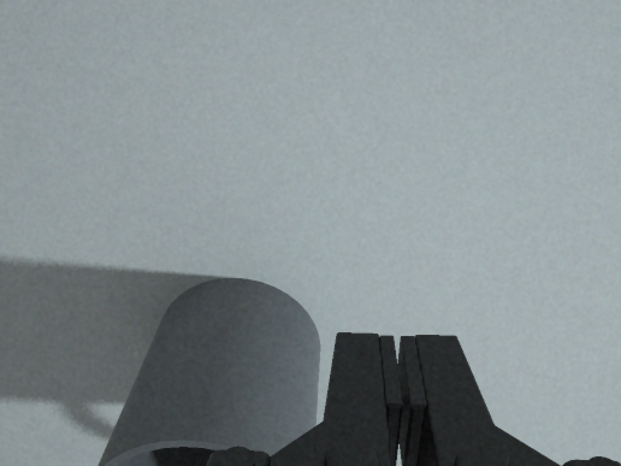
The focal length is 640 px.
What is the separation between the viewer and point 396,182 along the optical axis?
272 mm

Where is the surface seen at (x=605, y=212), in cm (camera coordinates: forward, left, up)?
(27.3, -12.8, 0.9)

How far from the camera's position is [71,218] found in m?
0.29

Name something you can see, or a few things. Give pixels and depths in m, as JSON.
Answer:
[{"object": "mug", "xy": [207, 396], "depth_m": 0.227}]

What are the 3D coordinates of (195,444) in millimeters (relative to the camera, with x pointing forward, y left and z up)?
(209, 38, -70)

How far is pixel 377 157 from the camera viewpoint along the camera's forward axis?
0.876 ft

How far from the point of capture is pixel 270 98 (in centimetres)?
25.8

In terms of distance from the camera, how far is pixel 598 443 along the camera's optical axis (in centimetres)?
33.5

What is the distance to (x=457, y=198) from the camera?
0.898ft

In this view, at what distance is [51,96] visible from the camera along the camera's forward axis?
0.861ft

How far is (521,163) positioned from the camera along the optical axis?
10.43 inches
